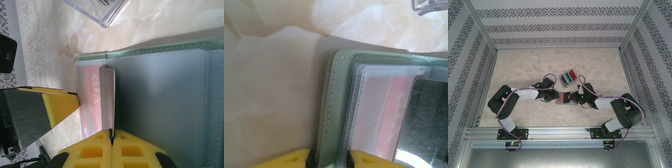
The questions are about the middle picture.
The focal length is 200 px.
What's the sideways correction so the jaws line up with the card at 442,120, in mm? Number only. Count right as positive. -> 68
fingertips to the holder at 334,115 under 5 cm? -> Yep.
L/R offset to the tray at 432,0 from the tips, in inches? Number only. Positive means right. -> 2.1
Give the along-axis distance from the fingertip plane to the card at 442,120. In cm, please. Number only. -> 2.9
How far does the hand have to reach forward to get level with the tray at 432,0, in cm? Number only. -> 4.3
